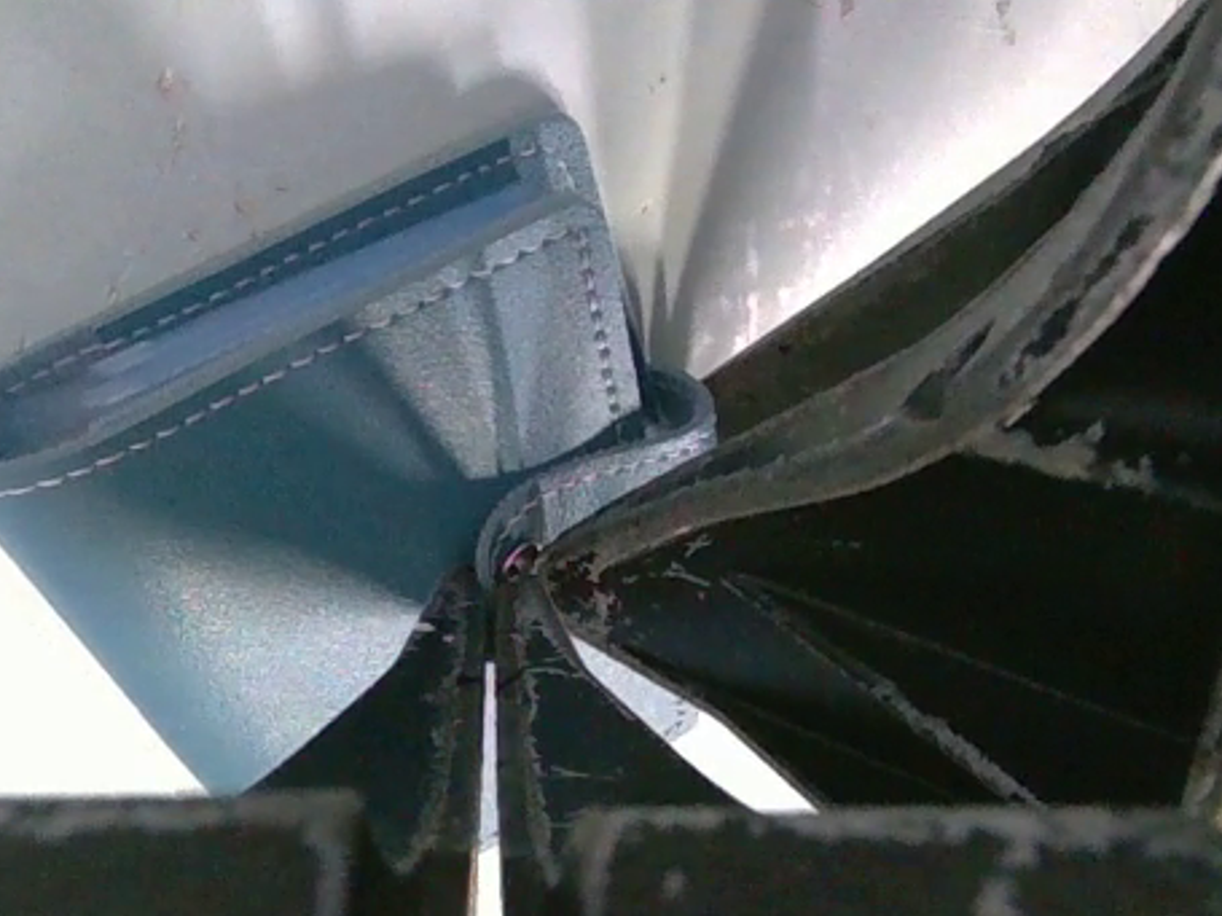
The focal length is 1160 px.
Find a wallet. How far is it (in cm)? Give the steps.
Pixel: (296, 439)
Edges: (65, 619), (604, 222)
Apparent size = sqrt((604 - 65)^2 + (619 - 222)^2) = 669 px
Physical size ≈ 7.2 cm
Distance from the camera = focal length * physical size / apparent size = 1160 * 7.2 / 669 = 12.5 cm
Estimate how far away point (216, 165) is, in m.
0.121
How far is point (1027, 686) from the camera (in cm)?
10.2
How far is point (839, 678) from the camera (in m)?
0.119
